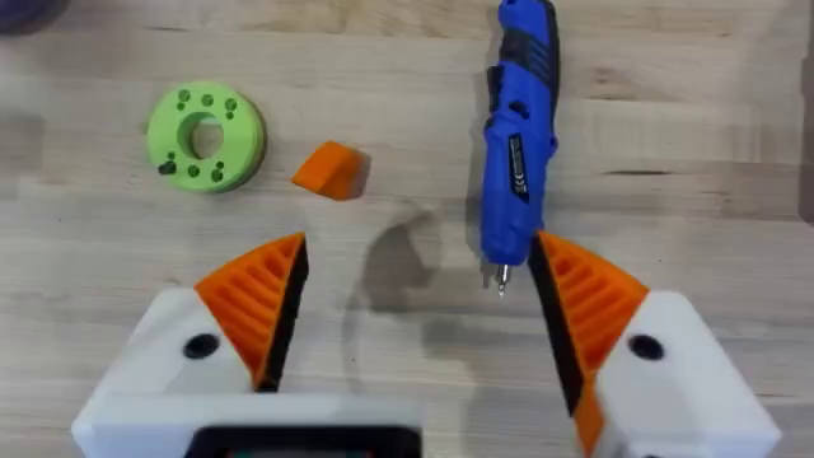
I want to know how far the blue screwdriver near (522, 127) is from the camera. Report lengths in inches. 13.3 inches
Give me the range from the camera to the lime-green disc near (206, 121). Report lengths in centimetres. 38.5 centimetres
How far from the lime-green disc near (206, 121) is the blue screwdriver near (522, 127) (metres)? 0.255 metres
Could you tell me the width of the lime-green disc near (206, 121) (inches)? 3.7 inches
